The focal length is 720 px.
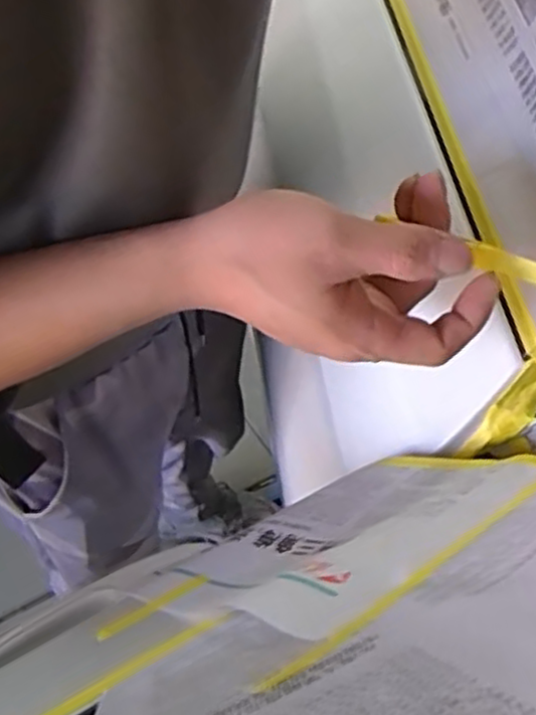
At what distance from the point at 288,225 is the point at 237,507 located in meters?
1.03

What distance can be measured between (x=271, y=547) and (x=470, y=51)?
31.5 centimetres

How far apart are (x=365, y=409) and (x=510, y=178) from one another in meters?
0.16

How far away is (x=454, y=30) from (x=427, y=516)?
0.32m

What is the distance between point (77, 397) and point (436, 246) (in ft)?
1.13

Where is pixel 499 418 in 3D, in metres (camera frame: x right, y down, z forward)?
(0.120, 0.032, 0.375)

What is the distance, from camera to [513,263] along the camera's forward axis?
341mm

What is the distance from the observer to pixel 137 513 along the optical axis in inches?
24.76

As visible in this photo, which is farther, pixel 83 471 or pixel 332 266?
pixel 83 471

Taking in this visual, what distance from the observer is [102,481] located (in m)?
0.59

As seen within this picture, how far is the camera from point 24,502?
598 mm

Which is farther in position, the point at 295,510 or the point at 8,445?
the point at 8,445

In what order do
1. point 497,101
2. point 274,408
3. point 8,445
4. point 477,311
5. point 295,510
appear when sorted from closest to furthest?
point 477,311, point 295,510, point 497,101, point 8,445, point 274,408

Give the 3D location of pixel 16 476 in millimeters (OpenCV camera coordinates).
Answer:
(-194, 92, 554)

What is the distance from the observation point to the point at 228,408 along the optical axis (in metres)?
0.92

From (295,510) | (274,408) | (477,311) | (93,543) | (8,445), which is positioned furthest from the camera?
(274,408)

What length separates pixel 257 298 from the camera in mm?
310

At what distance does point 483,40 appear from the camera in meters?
0.43

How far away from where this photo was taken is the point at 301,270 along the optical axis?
11.64 inches

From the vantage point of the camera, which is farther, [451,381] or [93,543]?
[93,543]

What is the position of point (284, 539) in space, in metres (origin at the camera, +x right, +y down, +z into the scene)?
(0.008, 0.088, 0.347)

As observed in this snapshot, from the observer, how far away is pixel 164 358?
62.5cm

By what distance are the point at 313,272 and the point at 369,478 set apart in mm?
126
